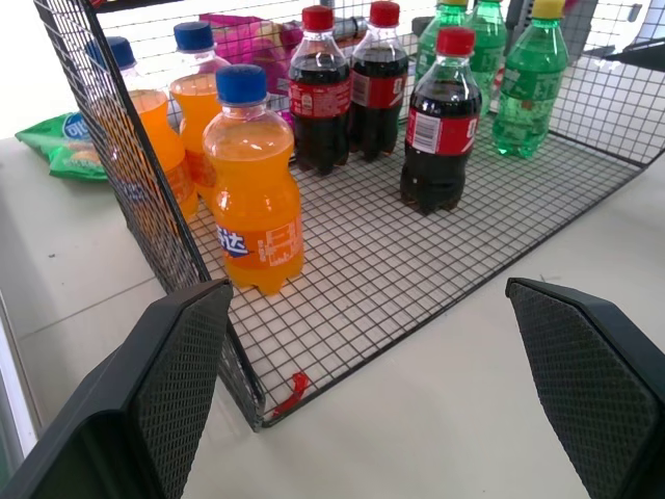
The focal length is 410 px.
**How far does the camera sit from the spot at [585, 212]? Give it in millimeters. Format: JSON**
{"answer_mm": 391}

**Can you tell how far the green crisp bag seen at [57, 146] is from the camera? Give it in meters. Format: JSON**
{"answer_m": 0.439}

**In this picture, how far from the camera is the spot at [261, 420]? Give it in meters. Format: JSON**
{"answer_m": 0.234}

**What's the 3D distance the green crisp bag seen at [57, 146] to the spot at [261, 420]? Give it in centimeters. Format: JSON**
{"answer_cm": 39.4}

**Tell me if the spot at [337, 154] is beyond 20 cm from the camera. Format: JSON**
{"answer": true}

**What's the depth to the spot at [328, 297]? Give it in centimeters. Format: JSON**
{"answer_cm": 31.5}

